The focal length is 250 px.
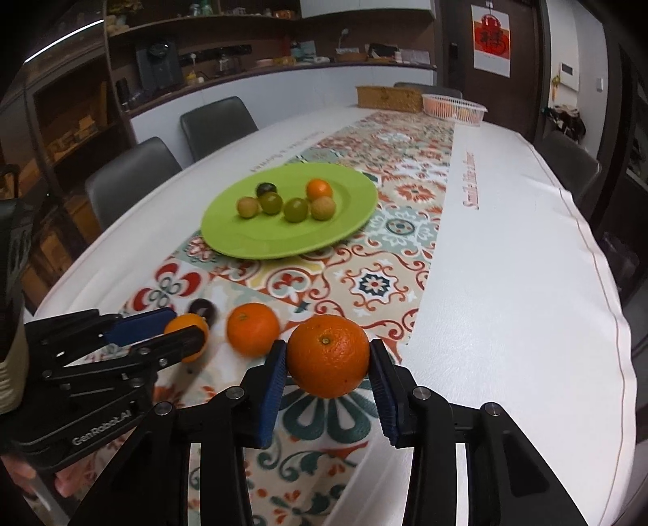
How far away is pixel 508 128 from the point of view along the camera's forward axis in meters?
1.459

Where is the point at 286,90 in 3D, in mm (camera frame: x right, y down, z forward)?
(-271, -1231, 1282)

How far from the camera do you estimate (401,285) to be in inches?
8.23

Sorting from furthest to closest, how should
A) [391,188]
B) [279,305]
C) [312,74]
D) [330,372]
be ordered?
[312,74] → [391,188] → [279,305] → [330,372]

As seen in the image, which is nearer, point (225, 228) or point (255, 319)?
point (255, 319)

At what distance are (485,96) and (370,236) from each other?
90.25 inches

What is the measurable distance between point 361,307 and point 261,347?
0.084 meters

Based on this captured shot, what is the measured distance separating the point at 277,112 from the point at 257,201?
1.406m

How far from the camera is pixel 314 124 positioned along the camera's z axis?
656 mm

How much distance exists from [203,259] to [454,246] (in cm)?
27.5

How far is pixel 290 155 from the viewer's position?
1.517ft

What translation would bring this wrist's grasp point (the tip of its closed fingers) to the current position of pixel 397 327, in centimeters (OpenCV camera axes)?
(5.1, 0.1, 5.3)

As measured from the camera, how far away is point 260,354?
0.526 feet

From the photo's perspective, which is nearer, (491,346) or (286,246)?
(491,346)

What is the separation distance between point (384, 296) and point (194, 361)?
0.165 meters

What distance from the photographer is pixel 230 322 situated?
6.30 inches

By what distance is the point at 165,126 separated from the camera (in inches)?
29.63

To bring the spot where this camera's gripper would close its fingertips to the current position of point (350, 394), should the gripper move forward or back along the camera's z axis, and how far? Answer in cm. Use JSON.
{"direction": "forward", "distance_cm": 2.1}

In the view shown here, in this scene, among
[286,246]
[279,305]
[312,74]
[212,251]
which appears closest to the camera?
[279,305]

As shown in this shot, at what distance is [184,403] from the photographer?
148mm

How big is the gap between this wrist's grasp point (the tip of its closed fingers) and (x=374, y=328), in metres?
0.064

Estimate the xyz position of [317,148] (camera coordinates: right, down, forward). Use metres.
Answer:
(-0.022, -0.274, 0.475)

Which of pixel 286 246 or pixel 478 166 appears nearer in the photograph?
pixel 286 246

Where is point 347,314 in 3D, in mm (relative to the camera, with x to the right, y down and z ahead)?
(15, 28, 195)

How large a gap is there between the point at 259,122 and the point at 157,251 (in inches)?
50.64

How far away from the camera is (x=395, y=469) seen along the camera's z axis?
113 mm

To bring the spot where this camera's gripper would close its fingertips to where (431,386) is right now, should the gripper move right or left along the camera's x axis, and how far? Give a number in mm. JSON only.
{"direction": "right", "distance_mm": 69}
